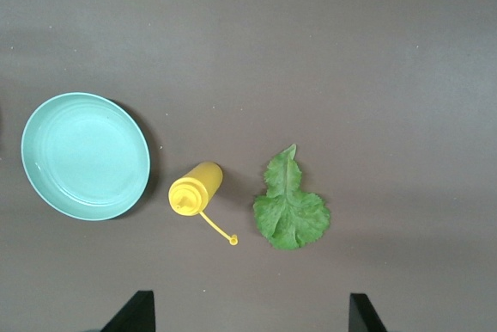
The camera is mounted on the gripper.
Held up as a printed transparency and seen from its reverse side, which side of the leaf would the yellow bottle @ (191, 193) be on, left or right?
right
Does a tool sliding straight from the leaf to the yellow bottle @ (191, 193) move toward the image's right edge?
no
